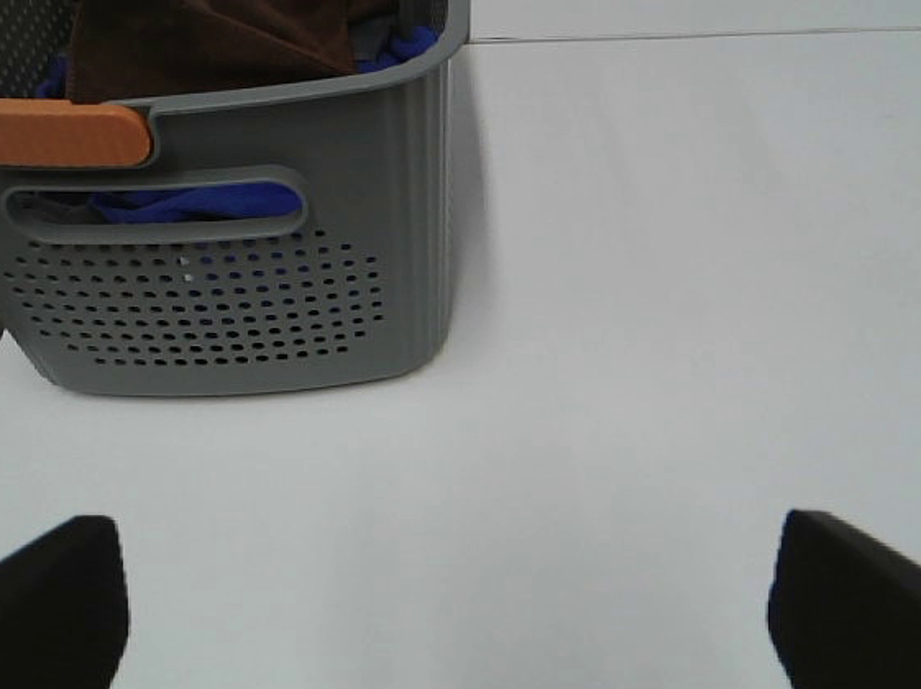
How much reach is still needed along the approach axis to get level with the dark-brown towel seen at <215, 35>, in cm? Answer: 35.2 centimeters.
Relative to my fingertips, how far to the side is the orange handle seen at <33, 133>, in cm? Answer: Roughly 14.6 centimeters to the left.
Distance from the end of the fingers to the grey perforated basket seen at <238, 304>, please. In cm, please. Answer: It measures 28.5 centimeters.
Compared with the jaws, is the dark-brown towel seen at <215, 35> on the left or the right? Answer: I'd say left.
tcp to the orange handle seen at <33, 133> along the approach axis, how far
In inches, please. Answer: Approximately 7.9 inches.
